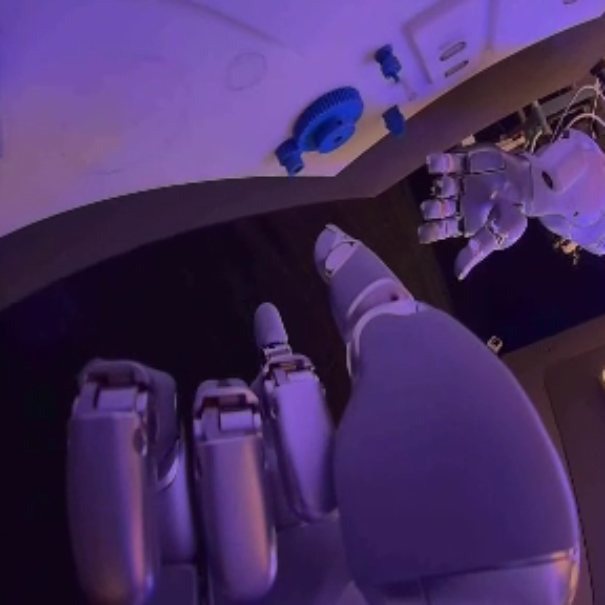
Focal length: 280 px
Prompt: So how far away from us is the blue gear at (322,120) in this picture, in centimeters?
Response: It's roughly 20.3 cm from the lens.

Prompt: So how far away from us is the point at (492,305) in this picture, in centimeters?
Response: It's roughly 261.4 cm from the lens.

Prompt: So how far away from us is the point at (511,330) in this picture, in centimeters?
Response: It's roughly 258.5 cm from the lens.

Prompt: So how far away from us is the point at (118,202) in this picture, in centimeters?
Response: It's roughly 17.8 cm from the lens.

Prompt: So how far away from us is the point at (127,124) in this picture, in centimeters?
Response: It's roughly 11.6 cm from the lens.

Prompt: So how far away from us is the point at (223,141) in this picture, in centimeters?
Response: It's roughly 18.3 cm from the lens.

